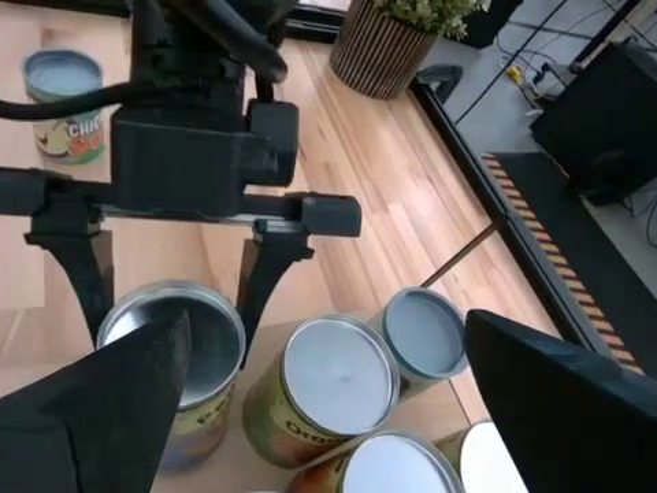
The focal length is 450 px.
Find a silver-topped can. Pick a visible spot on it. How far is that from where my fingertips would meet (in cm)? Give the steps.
Where the fingertips would meet: at (335, 325), depth ≈ 10.9 cm
Silver-topped can: at (419, 323), depth ≈ 30.2 cm
Ahead = object depth − fingertip depth = 30.2 − 10.9 = 19.3 cm
Right of the fingertips ≈ 7.6 cm
Down from the fingertips ≈ 3.2 cm
Straight-line distance = √(ahead² + right² + down²) = √(19.3² + 7.6² + 3.2²) = 21.0 cm
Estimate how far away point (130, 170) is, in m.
0.16
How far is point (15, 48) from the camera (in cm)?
49.5
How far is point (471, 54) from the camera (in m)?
2.93
